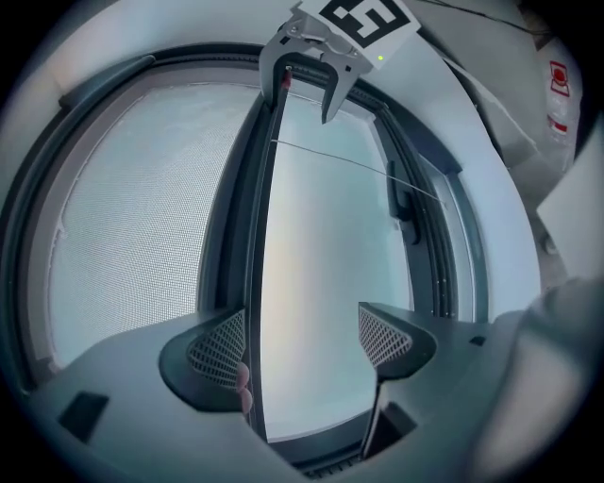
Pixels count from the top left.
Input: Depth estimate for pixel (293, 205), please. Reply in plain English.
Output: Pixel (293, 205) sits about 20.6 centimetres away.
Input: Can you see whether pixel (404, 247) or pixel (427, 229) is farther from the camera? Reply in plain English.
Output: The more distant is pixel (404, 247).
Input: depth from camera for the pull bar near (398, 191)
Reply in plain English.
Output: The depth is 25.0 centimetres.
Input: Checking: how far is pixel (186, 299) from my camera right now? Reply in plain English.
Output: 13.2 centimetres or so.
